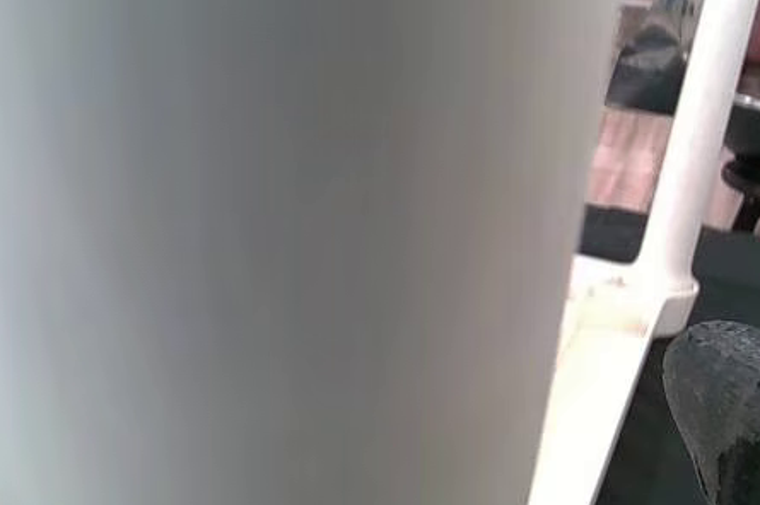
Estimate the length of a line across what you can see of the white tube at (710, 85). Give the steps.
Physical size: about 3.2 cm
Edges: (686, 80), (734, 91)
Size in pixels = sqrt((734 - 686)^2 + (91 - 80)^2) = 49 px
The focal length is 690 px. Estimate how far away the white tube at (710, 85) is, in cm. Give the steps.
Distance = focal length * physical size / size in pixels = 690 * 3.2 / 49 = 45.1 cm
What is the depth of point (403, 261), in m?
0.052
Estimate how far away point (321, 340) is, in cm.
5.2
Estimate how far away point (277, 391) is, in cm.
5.3
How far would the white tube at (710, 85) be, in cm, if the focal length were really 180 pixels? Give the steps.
Distance = focal length * physical size / size in pixels = 180 * 3.2 / 49 = 11.8 cm
